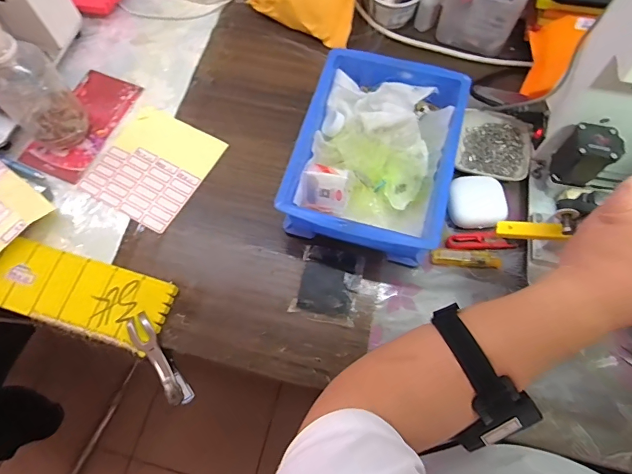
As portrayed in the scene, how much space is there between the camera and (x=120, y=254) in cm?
51.6

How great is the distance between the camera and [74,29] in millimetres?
627

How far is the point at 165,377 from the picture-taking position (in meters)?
0.460

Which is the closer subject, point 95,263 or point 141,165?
point 95,263

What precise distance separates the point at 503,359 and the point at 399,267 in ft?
0.645

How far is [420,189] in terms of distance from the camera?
20.25 inches

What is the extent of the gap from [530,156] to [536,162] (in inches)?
0.40

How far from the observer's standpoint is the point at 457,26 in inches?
23.96

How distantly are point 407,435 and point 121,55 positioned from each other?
2.079 ft

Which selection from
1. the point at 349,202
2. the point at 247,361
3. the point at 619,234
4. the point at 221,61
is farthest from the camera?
the point at 221,61

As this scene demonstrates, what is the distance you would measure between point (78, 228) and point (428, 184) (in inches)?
16.81

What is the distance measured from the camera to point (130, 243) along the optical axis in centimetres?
52.2

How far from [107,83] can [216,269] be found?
332 millimetres

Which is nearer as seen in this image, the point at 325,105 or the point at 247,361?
the point at 247,361

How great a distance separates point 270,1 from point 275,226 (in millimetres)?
351

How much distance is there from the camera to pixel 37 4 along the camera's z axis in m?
0.557

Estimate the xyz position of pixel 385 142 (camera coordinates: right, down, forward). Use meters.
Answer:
(0.084, -0.116, 0.523)

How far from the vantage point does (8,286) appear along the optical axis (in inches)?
19.18

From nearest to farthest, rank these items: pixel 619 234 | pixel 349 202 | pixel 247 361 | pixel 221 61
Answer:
1. pixel 619 234
2. pixel 247 361
3. pixel 349 202
4. pixel 221 61

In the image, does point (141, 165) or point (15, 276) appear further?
point (141, 165)

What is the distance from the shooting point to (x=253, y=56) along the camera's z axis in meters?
0.639

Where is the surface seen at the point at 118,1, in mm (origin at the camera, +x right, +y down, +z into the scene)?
(-310, -370, 674)

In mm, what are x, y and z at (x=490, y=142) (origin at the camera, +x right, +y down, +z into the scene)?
(226, -122, 555)
